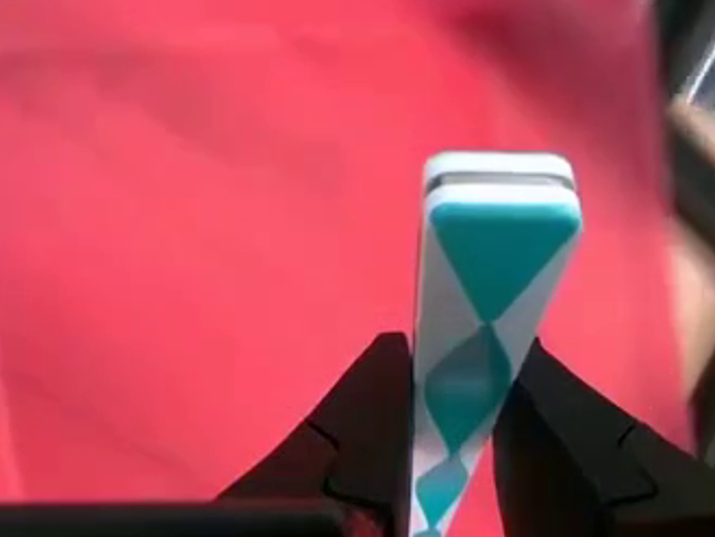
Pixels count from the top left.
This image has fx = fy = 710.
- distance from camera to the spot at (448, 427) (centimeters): 9
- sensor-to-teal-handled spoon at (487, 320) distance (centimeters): 8
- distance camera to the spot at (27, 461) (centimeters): 20
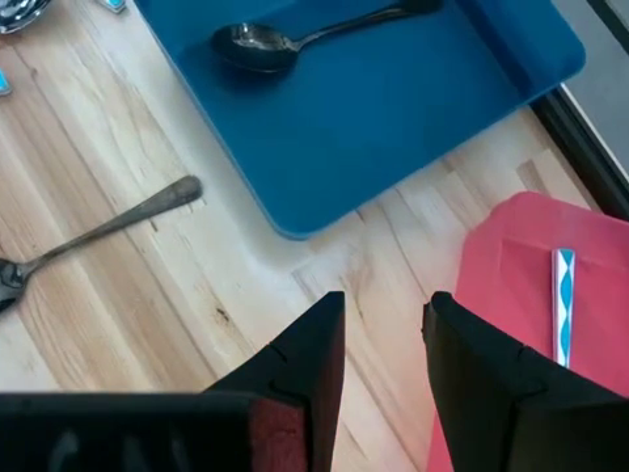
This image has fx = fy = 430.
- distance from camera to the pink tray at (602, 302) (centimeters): 32
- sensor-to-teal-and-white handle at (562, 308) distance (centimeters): 31
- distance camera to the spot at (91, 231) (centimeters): 28
